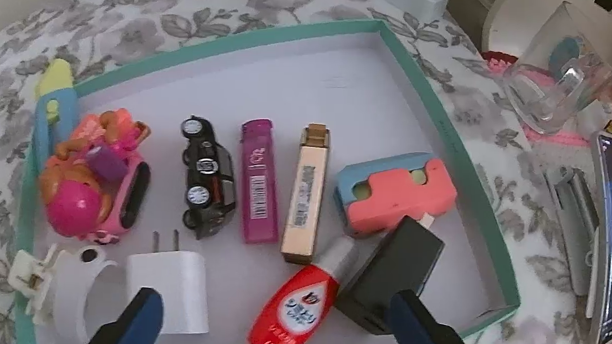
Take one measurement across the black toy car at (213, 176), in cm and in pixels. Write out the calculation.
Real size ≈ 2.7 cm
Endpoints: (186, 177), (234, 176)
Size in the image = √((234 − 186)² + (177 − 176)²) = 48 px
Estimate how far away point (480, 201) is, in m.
0.160
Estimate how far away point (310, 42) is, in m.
0.228
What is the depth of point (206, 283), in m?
0.174
